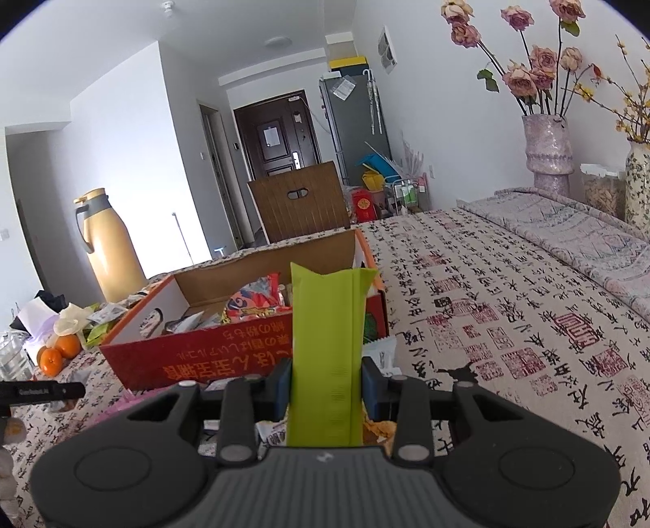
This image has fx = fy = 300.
what is distance of the point at (254, 107) to the camera
A) 4.09 m B) 23.63 m C) 13.17 m D) 7.34 m
A) 4.09 m
The point at (254, 107) from the point at (165, 321), distance?
A) 8.81 m B) 4.83 m
B) 4.83 m
the depth at the point at (312, 158)?
A) 4.49 m B) 2.54 m
A) 4.49 m
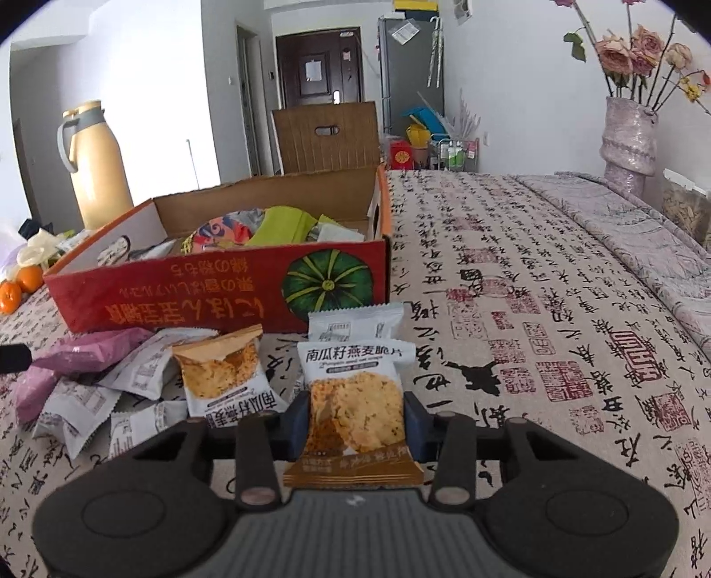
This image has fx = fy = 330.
what is distance of the point at (255, 312) to the camera
A) 0.14 m B) 0.22 m
B) 0.22 m
The point at (218, 131) from the point at (297, 331), distance?
A) 2.97 m B) 6.40 m
A) 2.97 m
the depth at the point at (355, 113)?
A) 1.08 m B) 3.32 m C) 5.84 m D) 1.89 m
A) 1.08 m
